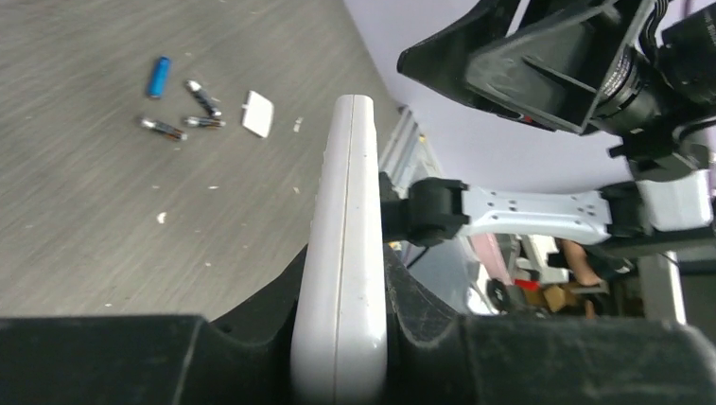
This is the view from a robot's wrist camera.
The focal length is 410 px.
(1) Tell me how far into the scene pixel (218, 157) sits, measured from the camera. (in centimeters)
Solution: Its depth is about 42.1 centimeters.
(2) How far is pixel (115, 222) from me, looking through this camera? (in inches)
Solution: I'd say 12.7 inches.
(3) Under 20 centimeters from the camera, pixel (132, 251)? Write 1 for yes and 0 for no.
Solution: 0
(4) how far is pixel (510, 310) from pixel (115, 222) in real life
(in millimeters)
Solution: 934 millimeters or so.
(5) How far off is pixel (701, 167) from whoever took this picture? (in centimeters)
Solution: It's roughly 33.4 centimeters from the lens.
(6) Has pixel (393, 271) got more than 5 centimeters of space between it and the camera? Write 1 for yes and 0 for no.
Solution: 1
